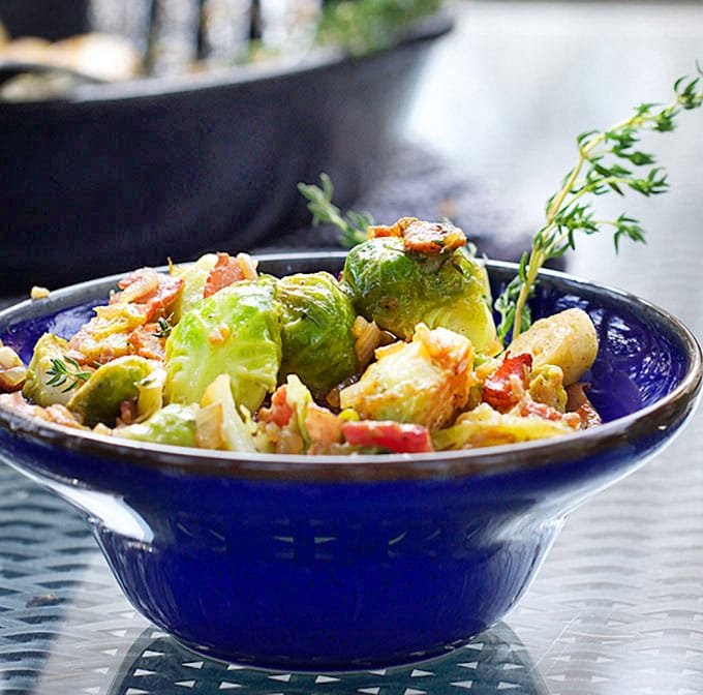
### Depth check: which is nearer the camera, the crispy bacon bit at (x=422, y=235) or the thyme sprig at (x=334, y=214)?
the crispy bacon bit

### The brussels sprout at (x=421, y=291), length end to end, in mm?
34 millimeters

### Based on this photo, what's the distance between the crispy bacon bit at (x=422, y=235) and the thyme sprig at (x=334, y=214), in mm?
90 millimeters

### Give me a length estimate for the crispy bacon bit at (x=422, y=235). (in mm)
21 millimeters

